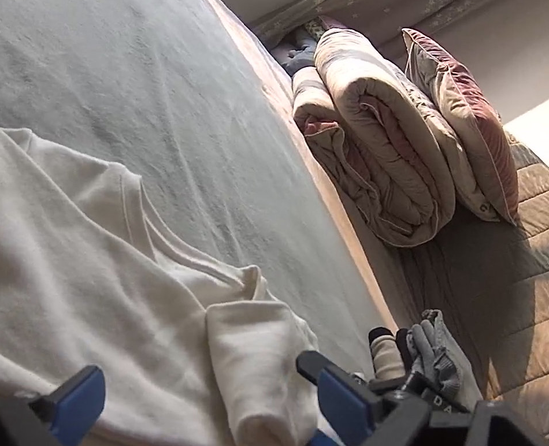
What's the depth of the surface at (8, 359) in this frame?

Roughly 13.6 centimeters from the viewpoint.

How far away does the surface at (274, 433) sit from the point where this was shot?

The camera is 21.6 centimeters from the surface at (274, 433).

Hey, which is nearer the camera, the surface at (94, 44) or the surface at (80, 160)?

The surface at (80, 160) is closer.

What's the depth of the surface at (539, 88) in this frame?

159.6 centimeters or so.

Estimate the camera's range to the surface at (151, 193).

Depth: 30.4 centimeters.

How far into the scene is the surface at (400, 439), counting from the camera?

It's about 7.6 centimeters away.

